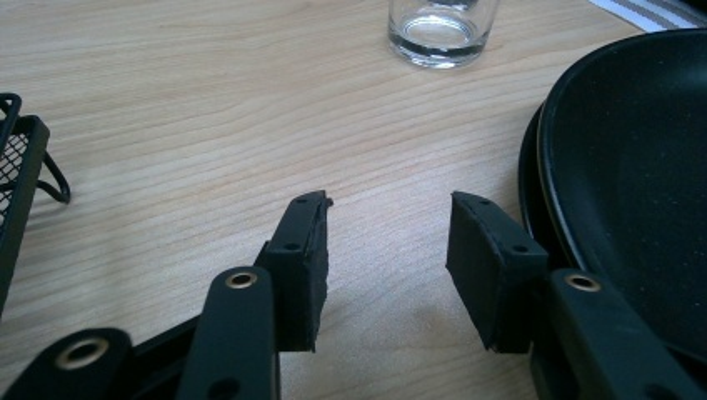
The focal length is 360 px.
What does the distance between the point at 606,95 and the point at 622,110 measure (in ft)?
0.037

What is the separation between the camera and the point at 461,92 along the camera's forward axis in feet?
0.619

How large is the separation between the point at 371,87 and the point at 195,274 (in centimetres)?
12.4

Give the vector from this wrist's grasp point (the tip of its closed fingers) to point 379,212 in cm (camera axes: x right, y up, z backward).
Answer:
(0.0, 0.3, -2.6)

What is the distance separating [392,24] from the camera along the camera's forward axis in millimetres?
199

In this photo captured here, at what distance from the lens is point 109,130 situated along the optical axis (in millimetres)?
166

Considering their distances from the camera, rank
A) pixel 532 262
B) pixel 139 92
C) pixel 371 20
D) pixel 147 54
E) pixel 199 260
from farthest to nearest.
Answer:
pixel 371 20 > pixel 147 54 > pixel 139 92 > pixel 199 260 > pixel 532 262

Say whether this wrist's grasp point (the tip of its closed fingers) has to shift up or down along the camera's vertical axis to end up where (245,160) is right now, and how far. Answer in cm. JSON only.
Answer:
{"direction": "up", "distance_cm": 2.5}

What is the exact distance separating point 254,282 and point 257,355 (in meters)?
0.018

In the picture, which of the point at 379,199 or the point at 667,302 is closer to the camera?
the point at 667,302

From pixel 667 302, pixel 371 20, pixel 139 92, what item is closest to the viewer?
pixel 667 302

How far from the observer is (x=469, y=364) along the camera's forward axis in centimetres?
10.6

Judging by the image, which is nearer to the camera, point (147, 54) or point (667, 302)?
point (667, 302)

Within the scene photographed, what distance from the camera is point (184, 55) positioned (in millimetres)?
206

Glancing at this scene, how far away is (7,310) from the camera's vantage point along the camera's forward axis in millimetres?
113

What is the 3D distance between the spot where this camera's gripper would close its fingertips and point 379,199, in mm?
31

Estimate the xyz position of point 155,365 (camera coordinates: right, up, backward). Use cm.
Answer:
(-3.3, -2.8, -6.0)

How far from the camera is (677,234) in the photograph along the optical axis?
0.114 metres

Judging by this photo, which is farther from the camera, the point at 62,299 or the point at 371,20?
the point at 371,20

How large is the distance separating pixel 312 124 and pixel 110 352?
0.437 feet

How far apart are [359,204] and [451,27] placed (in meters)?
0.109

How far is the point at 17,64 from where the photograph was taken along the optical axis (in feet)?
0.648

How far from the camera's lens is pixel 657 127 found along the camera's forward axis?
144 mm

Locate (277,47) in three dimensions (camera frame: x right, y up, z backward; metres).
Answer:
(-0.045, 0.091, -0.213)

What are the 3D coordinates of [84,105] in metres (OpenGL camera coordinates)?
(-0.133, 0.047, -0.177)

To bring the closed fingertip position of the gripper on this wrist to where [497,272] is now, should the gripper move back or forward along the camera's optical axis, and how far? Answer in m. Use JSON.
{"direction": "back", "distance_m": 0.043}

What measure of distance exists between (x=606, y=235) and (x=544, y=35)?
0.554 feet
